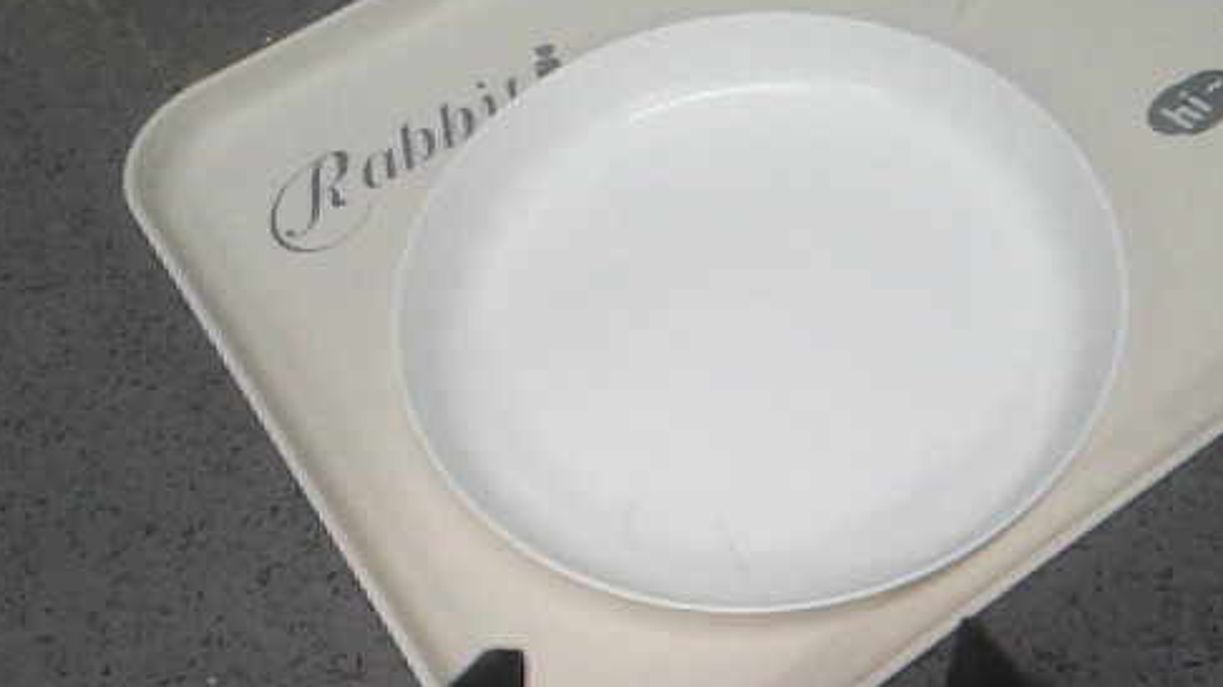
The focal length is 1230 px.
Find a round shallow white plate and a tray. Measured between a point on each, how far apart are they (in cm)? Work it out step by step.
Round shallow white plate: at (763, 295), depth ≈ 33.0 cm
Tray: at (1206, 46), depth ≈ 36.1 cm
Gap in the image plane ≈ 14.9 cm
Depth gap = 36.1 − 33.0 = 3.1 cm
Straight-line distance = √(gap in the image plane² + depth gap²) = √(14.9² + 3.1²) = 15.2 cm
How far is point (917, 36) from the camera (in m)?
0.354
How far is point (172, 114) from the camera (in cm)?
36.5
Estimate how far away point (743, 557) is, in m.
0.294
